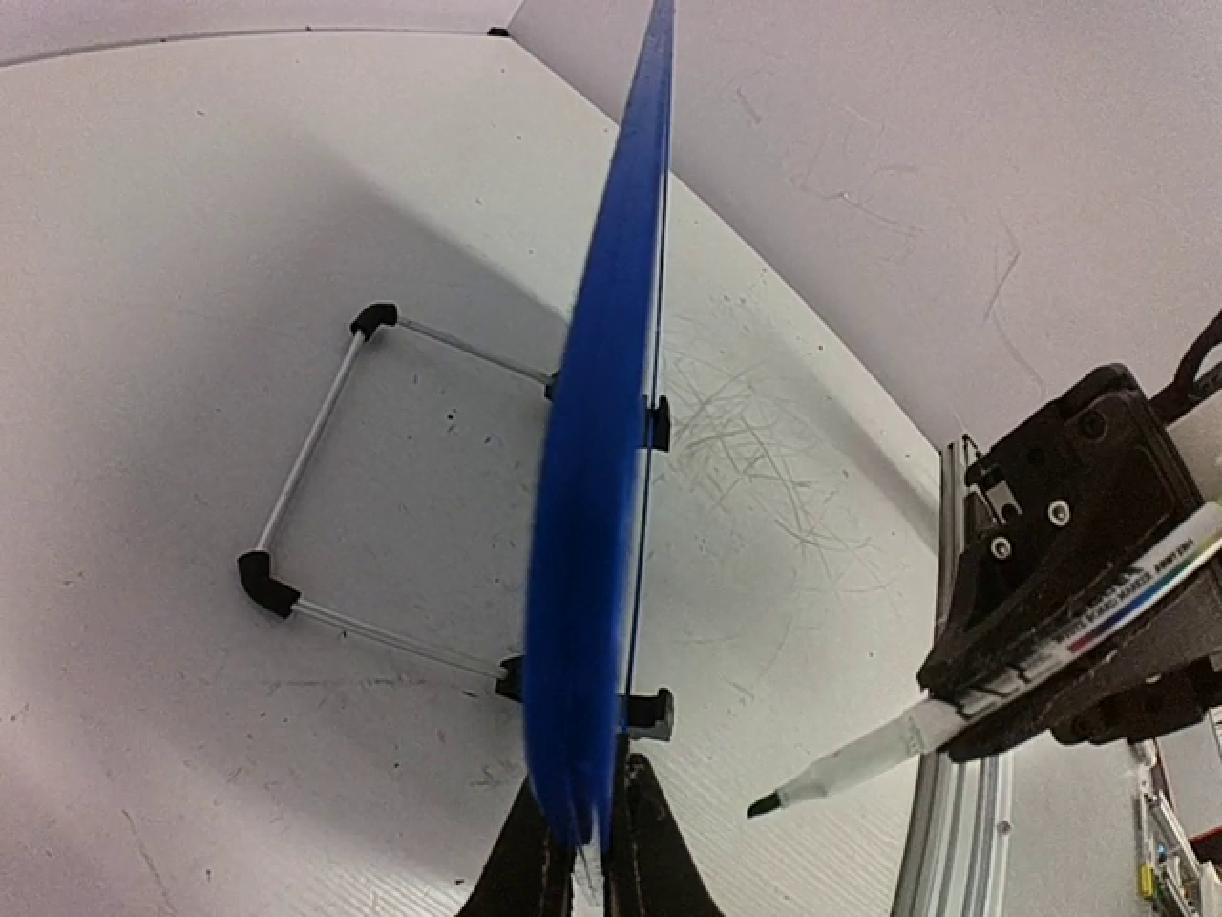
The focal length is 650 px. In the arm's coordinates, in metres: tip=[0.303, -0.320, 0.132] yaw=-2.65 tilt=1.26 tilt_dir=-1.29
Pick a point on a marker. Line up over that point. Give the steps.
Marker: pixel (1142, 583)
Where the gripper would land: (376, 844)
Gap right in the picture ≈ 0.091 m
Gap up in the picture ≈ 0.022 m
Picture right, in the arm's axes = (cos(yaw), sin(yaw)) = (cos(-2.65), sin(-2.65)) = (-0.882, -0.472)
Picture up, in the arm's axes = (-sin(yaw), cos(yaw)) = (0.472, -0.882)
Move = gap right * picture right + gap up * picture up = 0.091 * (-0.882, -0.472) + 0.022 * (0.472, -0.882) = (-0.070, -0.062) m
Target = tip + move = (0.303, -0.320) + (-0.070, -0.062) = (0.233, -0.382) m
Distance to move = sqrt((-0.070)^2 + (-0.062)^2) = 0.094 m
Lined up before moving (within 0.02 m)? 0.094 >= 0.02, so no
